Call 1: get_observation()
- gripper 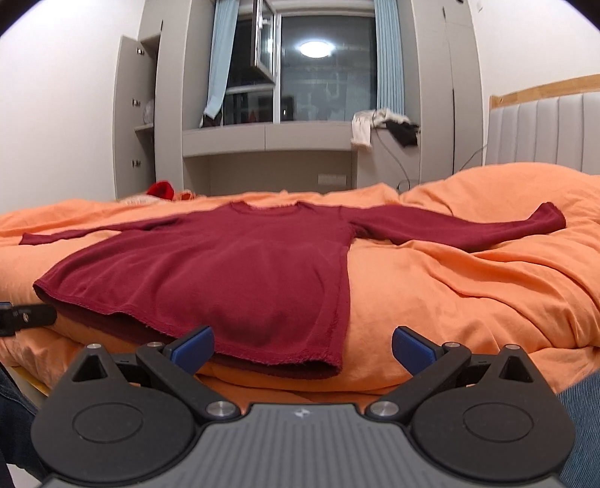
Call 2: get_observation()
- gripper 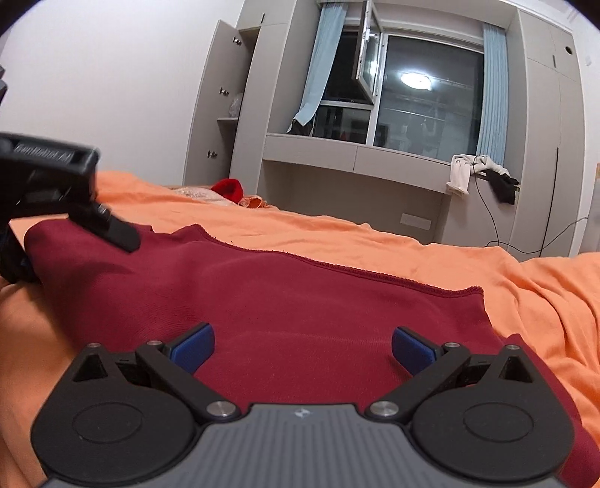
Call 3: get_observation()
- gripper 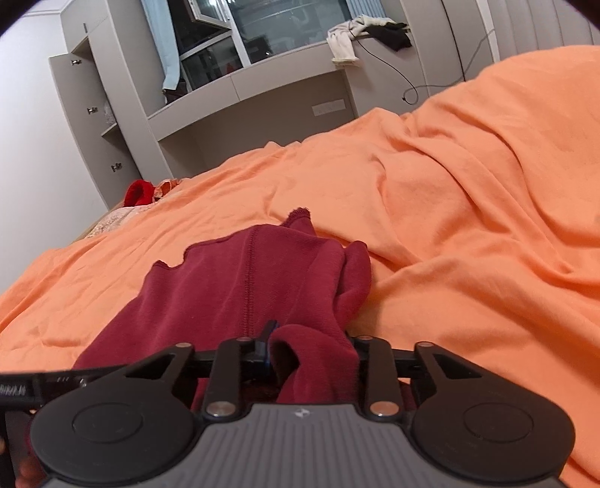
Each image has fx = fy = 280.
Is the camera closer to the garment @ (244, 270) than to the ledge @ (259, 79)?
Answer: yep
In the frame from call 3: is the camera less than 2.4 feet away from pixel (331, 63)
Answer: nope
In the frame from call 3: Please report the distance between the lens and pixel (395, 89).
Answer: approx. 4.4 feet
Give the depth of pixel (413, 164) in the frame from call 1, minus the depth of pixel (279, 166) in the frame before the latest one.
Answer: -1.2 feet
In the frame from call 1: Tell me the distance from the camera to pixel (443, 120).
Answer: approx. 5.5 feet
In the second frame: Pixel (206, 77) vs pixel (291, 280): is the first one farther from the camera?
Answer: yep
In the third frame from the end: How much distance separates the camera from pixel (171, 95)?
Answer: approx. 5.8 feet
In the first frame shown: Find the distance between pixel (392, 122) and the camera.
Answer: approx. 5.7 feet
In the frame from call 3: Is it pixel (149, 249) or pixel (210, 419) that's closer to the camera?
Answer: pixel (210, 419)
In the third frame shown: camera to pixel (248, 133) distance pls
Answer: approx. 6.7 feet
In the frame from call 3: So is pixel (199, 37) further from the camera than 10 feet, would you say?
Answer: nope
